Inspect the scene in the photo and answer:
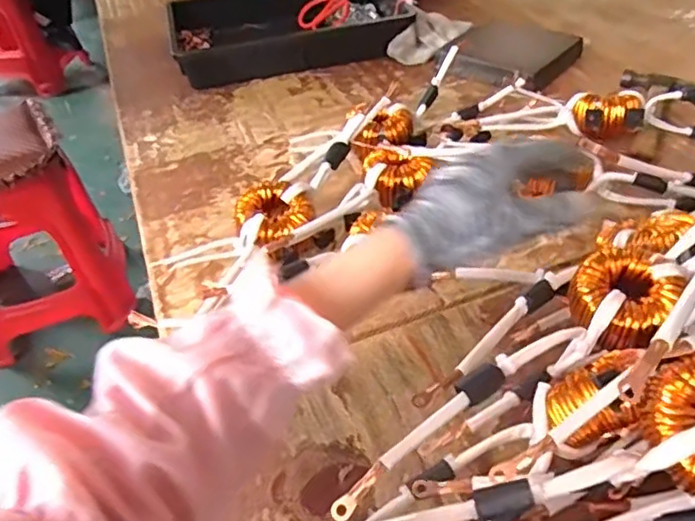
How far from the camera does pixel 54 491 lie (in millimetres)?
256

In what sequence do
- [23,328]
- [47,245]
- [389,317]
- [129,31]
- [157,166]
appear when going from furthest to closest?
[47,245]
[23,328]
[129,31]
[157,166]
[389,317]

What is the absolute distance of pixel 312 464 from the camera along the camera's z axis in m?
0.433

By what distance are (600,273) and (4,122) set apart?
1.318 metres

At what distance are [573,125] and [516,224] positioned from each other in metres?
0.399

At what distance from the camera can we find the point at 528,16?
1005mm

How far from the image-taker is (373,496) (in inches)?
16.35

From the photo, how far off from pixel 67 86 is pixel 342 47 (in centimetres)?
166.2

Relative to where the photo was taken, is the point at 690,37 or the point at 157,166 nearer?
the point at 157,166

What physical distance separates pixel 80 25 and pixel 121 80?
4.710 ft

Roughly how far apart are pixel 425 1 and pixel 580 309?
2.683ft

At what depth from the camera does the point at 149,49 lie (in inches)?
42.70

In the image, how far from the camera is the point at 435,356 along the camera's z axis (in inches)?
19.68

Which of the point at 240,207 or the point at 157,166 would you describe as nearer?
the point at 240,207

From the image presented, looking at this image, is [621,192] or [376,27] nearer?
[621,192]

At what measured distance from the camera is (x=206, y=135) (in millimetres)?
779

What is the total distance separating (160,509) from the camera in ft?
0.976

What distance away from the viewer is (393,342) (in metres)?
0.511

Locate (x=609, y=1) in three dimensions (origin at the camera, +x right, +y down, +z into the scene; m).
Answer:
(0.465, -0.460, 1.031)

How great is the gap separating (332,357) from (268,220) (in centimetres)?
26.3

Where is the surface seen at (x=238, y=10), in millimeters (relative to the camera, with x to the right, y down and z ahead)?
(-182, -419, 995)

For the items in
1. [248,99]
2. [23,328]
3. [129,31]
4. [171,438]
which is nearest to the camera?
[171,438]

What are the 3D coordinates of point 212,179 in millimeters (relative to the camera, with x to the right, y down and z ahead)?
(-158, -96, 705)
